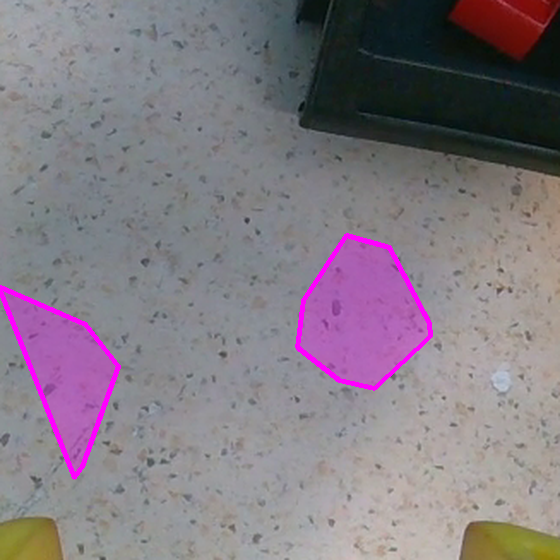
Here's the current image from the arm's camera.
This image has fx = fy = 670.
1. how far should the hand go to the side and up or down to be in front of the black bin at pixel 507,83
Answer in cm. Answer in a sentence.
The in-plane displacement between the gripper axis and the black bin at pixel 507,83 amounts to 7.4 centimetres to the right and 4.3 centimetres up.
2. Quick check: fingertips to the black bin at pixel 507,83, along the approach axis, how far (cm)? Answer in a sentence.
Moving straight along its axis, the tool tip reaches the level of the black bin at pixel 507,83 after 14.5 centimetres.
